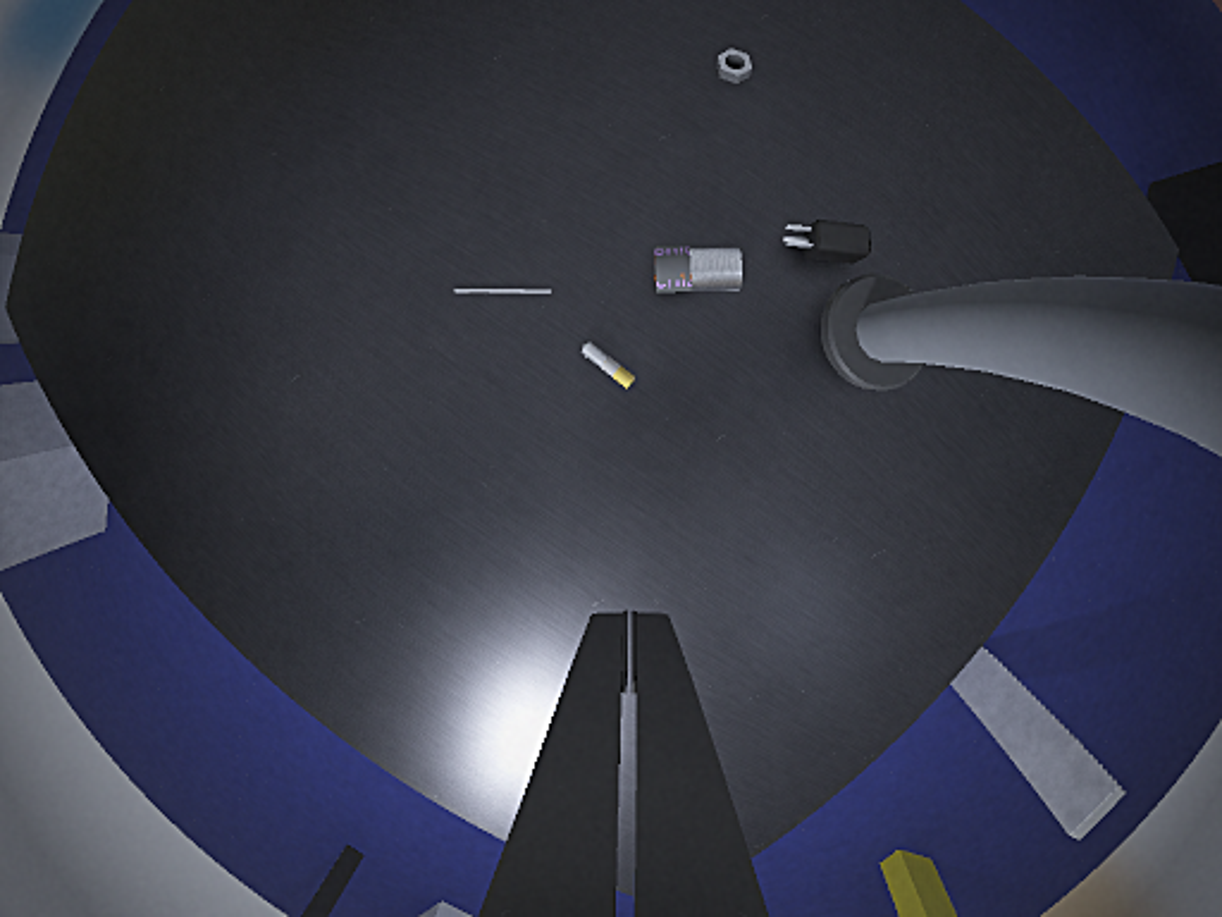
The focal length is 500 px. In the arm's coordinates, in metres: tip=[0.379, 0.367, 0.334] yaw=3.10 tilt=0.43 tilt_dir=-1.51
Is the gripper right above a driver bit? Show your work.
Driver bit: at (502, 290)
Spot straight below the gripper: (648, 445)
Gap right in the picture ≈ -0.112 m
Gap up in the picture ≈ 0.121 m
Picture right, in the arm's axes = (cos(yaw), sin(yaw)) = (cos(3.10), sin(3.10)) = (-0.999, 0.042)
Picture up, in the arm's axes = (-sin(yaw), cos(yaw)) = (-0.042, -0.999)
Move = gap right × picture right + gap up × picture up = -0.112 × (-0.999, 0.042) + 0.121 × (-0.042, -0.999) = (0.107, -0.126) m
Goal = tip + move = (0.379, 0.367) + (0.107, -0.126) = (0.486, 0.241) m
Length of the move = √(0.107² + (-0.126)²) = 0.165 m
Lined up (within 0.02 m)? 0.165 ≥ 0.02, so no
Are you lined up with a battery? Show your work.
Battery: at (607, 364)
Spot straight below the gripper: (648, 445)
Gap right in the picture ≈ -0.030 m
Gap up in the picture ≈ 0.062 m
Picture right, in the arm's axes = (cos(yaw), sin(yaw)) = (cos(3.10), sin(3.10)) = (-0.999, 0.042)
Picture up, in the arm's axes = (-sin(yaw), cos(yaw)) = (-0.042, -0.999)
Move = gap right × picture right + gap up × picture up = -0.030 × (-0.999, 0.042) + 0.062 × (-0.042, -0.999) = (0.027, -0.063) m
Goal = tip + move = (0.379, 0.367) + (0.027, -0.063) = (0.406, 0.304) m
Length of the move = √(0.027² + (-0.063)²) = 0.069 m
Lined up (within 0.02 m)? 0.069 ≥ 0.02, so no
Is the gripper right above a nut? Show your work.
Nut: at (733, 72)
Spot straight below the gripper: (648, 445)
Gap right in the picture ≈ 0.073 m
Gap up in the picture ≈ 0.304 m
Picture right, in the arm's axes = (cos(yaw), sin(yaw)) = (cos(3.10), sin(3.10)) = (-0.999, 0.042)
Picture up, in the arm's axes = (-sin(yaw), cos(yaw)) = (-0.042, -0.999)
Move = gap right × picture right + gap up × picture up = 0.073 × (-0.999, 0.042) + 0.304 × (-0.042, -0.999) = (-0.086, -0.301) m
Goal = tip + move = (0.379, 0.367) + (-0.086, -0.301) = (0.293, 0.066) m
Length of the move = √((-0.086)² + (-0.301)²) = 0.313 m
Lined up (within 0.02 m)? 0.313 ≥ 0.02, so no
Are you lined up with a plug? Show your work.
Plug: at (834, 239)
Spot straight below the gripper: (648, 445)
Gap right in the picture ≈ 0.134 m
Gap up in the picture ≈ 0.154 m
Picture right, in the arm's axes = (cos(yaw), sin(yaw)) = (cos(3.10), sin(3.10)) = (-0.999, 0.042)
Picture up, in the arm's axes = (-sin(yaw), cos(yaw)) = (-0.042, -0.999)
Move = gap right × picture right + gap up × picture up = 0.134 × (-0.999, 0.042) + 0.154 × (-0.042, -0.999) = (-0.140, -0.148) m
Goal = tip + move = (0.379, 0.367) + (-0.140, -0.148) = (0.239, 0.219) m
Length of the move = √((-0.140)² + (-0.148)²) = 0.204 m
Lined up (within 0.02 m)? 0.204 ≥ 0.02, so no
